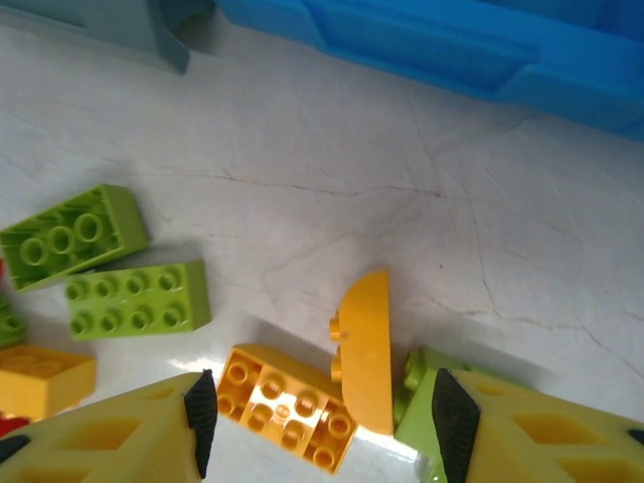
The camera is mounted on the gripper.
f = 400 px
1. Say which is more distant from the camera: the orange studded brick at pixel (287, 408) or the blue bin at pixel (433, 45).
The orange studded brick.
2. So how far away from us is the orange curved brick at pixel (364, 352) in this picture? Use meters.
0.150m.
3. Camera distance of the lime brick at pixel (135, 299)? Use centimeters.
18.1cm.
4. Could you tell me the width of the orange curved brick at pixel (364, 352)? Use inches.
0.8in.
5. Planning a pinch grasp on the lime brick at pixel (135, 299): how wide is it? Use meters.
0.031m.
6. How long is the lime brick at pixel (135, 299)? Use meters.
0.066m.
